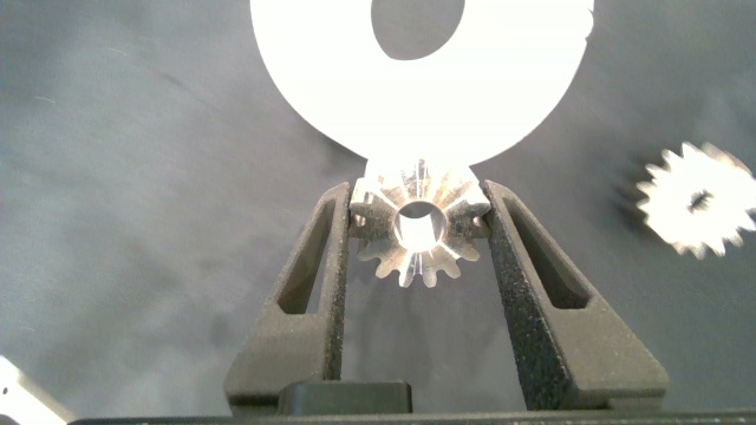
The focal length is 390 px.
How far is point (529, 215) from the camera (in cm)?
10.1
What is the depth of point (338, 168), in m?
0.187
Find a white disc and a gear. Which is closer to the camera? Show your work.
White disc: at (453, 104), depth: about 17.3 cm
Gear: at (427, 195), depth: about 10.9 cm
Depths: 10.9 < 17.3
Closer to the camera: gear
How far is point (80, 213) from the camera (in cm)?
20.1
